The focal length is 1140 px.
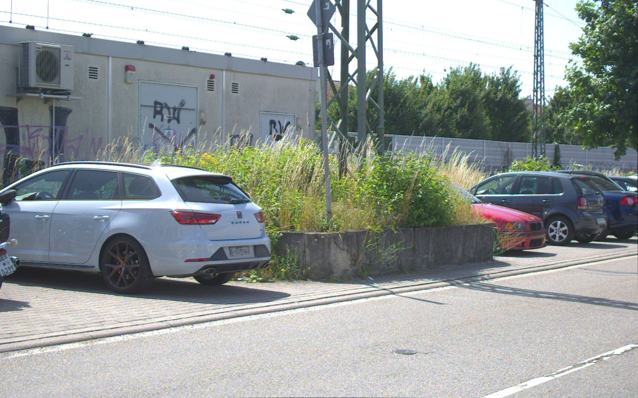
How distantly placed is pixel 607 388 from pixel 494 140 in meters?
61.8

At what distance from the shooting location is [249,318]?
1122 cm

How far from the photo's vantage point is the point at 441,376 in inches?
341

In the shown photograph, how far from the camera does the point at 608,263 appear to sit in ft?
64.1

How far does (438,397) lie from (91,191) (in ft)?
20.9

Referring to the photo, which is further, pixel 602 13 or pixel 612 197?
pixel 602 13

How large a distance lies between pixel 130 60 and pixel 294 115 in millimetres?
4801

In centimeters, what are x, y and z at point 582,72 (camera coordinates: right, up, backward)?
(758, 349, -3257)

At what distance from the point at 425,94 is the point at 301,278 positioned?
56696mm

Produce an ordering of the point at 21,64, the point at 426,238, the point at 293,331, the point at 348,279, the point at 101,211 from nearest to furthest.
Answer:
the point at 293,331, the point at 101,211, the point at 348,279, the point at 426,238, the point at 21,64

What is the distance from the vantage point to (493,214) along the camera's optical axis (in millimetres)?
19771

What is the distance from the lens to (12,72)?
59.6ft

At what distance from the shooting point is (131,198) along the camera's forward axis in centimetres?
1276

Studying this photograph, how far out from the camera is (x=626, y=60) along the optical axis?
3292 centimetres

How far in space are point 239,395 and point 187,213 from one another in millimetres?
4737

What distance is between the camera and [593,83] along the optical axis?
3270 centimetres

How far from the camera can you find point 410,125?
67945 millimetres

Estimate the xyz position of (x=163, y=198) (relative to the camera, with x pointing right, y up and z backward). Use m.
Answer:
(-1.66, -0.04, -12.30)

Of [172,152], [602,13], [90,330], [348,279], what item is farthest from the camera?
[602,13]

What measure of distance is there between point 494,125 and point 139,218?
64.0m

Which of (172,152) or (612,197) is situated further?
(612,197)

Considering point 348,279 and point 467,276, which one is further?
point 467,276

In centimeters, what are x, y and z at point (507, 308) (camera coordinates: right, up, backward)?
(219, -129, -1305)
